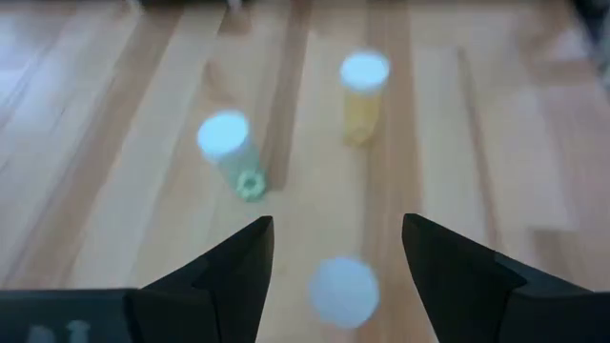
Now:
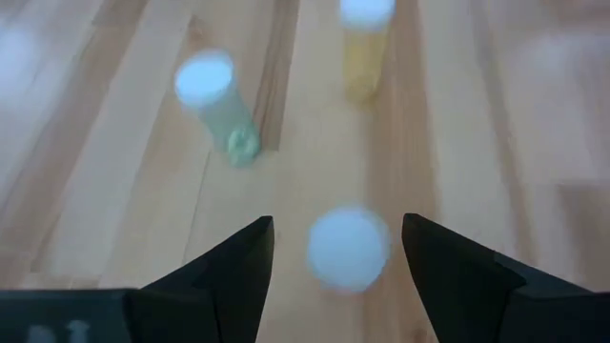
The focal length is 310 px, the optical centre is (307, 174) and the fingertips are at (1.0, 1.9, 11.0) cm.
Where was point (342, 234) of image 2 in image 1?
[338, 278]
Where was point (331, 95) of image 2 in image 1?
[332, 140]
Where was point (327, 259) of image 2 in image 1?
[325, 298]
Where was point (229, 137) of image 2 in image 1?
[239, 176]
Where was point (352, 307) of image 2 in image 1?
[347, 339]
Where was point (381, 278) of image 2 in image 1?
[374, 317]
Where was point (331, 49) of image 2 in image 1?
[333, 97]
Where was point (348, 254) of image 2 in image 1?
[343, 297]
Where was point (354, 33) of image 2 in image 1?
[352, 93]
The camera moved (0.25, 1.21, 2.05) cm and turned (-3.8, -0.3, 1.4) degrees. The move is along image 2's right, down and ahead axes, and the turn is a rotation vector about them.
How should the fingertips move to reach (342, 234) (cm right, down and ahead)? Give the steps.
Match in image 1: (338, 278)
Lens distortion: small
With the camera's turn undone = (338, 278) rotated by (3.8, 0.3, -1.4) degrees = (341, 255)
Disparity in y = 255 - 234 = 21 px
Pixels from centre = 255 - 174 = 81 px
Depth = (focal length * move down - pixels from centre * move ahead) / disparity = (310 * 1.21 - 81 * 2.05) / 21 = (375.1 - 166.05) / 21 = 209.05 / 21 = 10.0 cm
Right of the camera = (x - centre x) * depth / focal length = (342 - 307) * 10.0 / 310 = 1.1 cm
Down from the camera = (y - centre y) * depth / focal length = (234 - 174) * 10.0 / 310 = 1.9 cm
Offset = (right, down, depth) - fingertips = (1.1, 1.9, 10.0) - (1.0, 1.9, 11.0) = (0.1, 0.0, -1.0) cm
Would the fingertips close on that exact spot? yes
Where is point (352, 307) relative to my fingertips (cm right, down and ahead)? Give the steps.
Match in image 1: (347, 339)
Lens distortion: small
With the camera's turn undone = (347, 339) rotated by (3.8, 0.3, -1.4) degrees = (351, 313)
Disparity in y = 313 - 307 = 6 px, too small to triangulate
Depth ≈ 14.6 cm
Right of the camera = (x - centre x) * depth / focal length = (352 - 307) * 14.6 / 310 = 2.1 cm
Down from the camera = (y - centre y) * depth / focal length = (307 - 174) * 14.6 / 310 = 6.3 cm
Offset = (right, down, depth) - fingertips = (2.1, 6.3, 14.6) - (1.0, 1.9, 11.0) = (1.1, 4.4, 3.6) cm
Would the fingertips close on that exact spot? no
